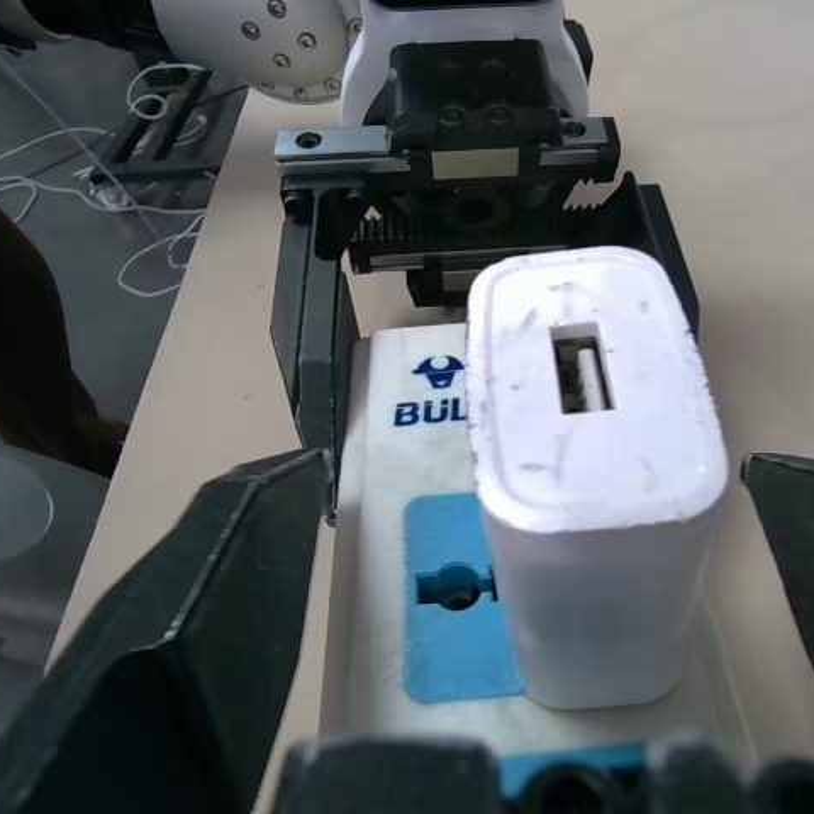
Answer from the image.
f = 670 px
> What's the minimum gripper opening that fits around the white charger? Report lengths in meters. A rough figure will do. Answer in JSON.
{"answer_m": 0.03}
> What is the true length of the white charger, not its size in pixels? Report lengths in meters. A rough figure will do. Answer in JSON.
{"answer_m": 0.06}
